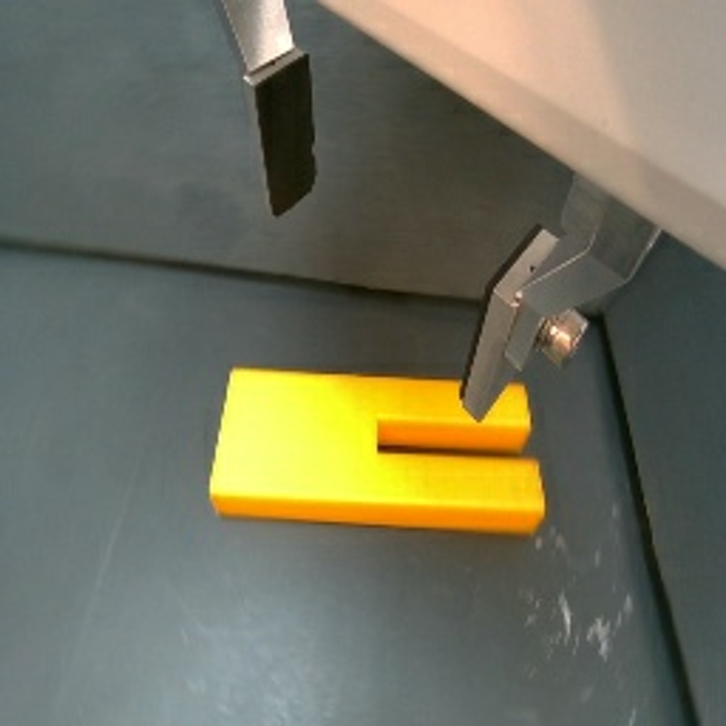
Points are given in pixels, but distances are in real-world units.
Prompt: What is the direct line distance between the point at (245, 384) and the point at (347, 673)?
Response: 11.0 cm.

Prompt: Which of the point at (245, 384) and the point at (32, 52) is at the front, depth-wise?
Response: The point at (245, 384).

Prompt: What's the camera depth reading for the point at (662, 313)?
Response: 23.6 cm.

